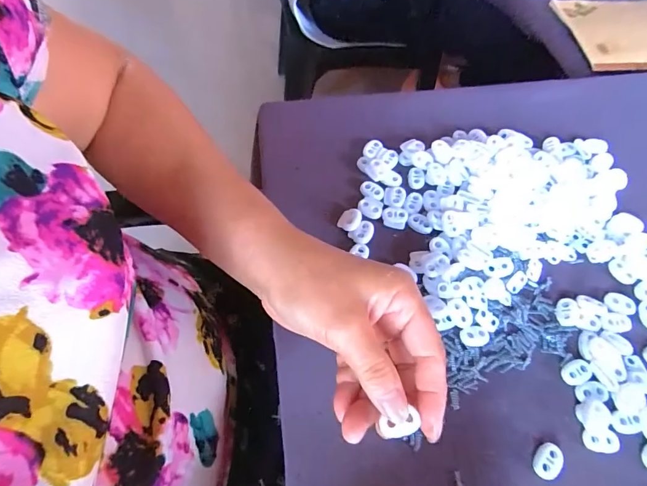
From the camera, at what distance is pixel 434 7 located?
0.723m

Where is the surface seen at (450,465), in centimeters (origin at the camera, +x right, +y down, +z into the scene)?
(8.4, 14.6, 25.9)

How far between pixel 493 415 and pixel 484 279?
9.9 centimetres

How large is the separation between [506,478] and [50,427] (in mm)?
262

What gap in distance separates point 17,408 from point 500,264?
30.8 cm

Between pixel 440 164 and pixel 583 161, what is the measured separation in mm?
143

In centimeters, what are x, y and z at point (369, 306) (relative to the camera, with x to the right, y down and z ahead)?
(2.6, 3.6, 22.1)

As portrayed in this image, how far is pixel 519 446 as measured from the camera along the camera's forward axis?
0.873 ft

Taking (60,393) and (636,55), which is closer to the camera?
(60,393)

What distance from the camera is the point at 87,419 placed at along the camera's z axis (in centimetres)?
15.8

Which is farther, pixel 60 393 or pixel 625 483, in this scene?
pixel 625 483

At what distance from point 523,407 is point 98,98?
14.39 inches

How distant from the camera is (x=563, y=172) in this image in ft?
1.176

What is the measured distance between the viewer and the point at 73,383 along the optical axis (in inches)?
6.46

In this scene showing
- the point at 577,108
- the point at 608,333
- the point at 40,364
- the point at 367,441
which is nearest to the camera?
the point at 40,364

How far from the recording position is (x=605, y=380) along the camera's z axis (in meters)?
0.279

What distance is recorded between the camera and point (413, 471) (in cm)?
25.7

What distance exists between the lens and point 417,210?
1.125 ft

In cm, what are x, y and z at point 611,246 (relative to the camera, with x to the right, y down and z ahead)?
(24.4, 0.3, 32.6)

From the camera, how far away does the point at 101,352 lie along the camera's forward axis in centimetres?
17.2

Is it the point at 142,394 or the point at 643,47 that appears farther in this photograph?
the point at 643,47

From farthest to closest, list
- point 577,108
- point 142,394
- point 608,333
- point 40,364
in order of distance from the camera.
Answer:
point 577,108 > point 608,333 > point 142,394 > point 40,364

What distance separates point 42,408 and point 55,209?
0.265 ft
